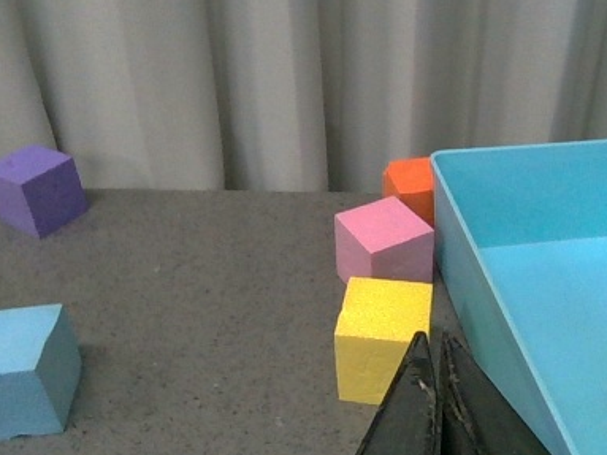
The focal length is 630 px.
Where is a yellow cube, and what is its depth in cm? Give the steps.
Location: (384, 311)
Opposite edges: (375, 404), (386, 280)
Span in the image = sqrt((386 - 375)**2 + (404 - 280)**2) = 124 px
Real span ~ 8.3 cm
Depth = focal length * real span / span in the image = 630 * 8.3 / 124 = 42.2 cm
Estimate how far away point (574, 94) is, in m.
0.640
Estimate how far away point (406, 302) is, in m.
0.425
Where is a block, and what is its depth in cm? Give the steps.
Location: (10, 378)
Opposite edges: (3, 309), (18, 435)
Span in the image = sqrt((18 - 3)**2 + (435 - 309)**2) = 127 px
Real span ~ 8.2 cm
Depth = focal length * real span / span in the image = 630 * 8.2 / 127 = 40.7 cm
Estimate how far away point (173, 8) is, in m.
0.575
